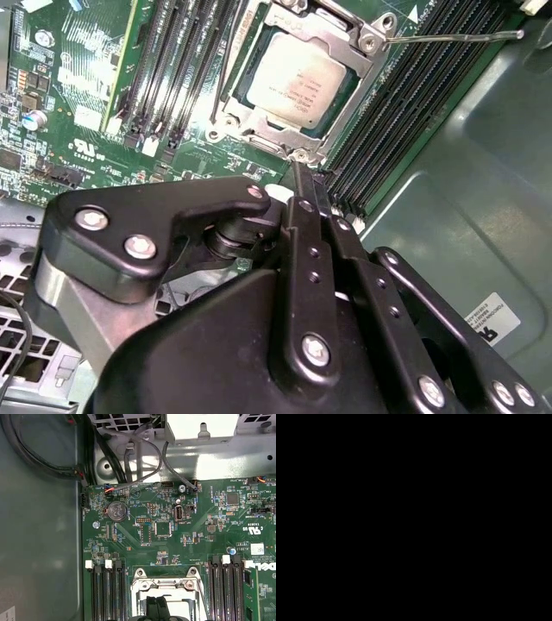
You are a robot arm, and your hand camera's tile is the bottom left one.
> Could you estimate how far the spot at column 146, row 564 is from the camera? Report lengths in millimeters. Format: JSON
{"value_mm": 213}
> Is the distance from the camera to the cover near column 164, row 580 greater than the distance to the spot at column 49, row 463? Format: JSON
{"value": true}
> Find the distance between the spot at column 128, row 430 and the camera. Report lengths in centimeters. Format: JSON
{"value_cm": 22.9}
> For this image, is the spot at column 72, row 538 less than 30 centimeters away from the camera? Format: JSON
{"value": true}
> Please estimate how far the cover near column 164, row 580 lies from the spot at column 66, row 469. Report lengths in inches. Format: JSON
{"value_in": 5.6}
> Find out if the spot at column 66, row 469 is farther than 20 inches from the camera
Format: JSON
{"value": false}
